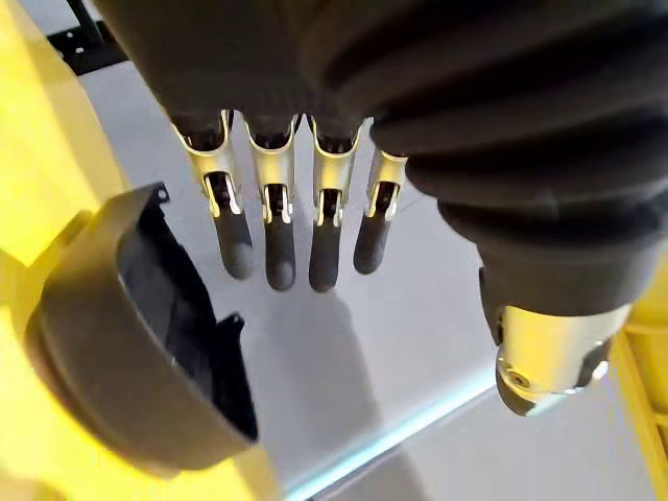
Determine whether the point at [342, 359] or the point at [52, 483] is closer to the camera.
the point at [52, 483]

the housing at pixel [125, 346] vs the point at [293, 321], which is further away
the point at [293, 321]

Quick one: depth of the point at [231, 260]?
about 6.6 in

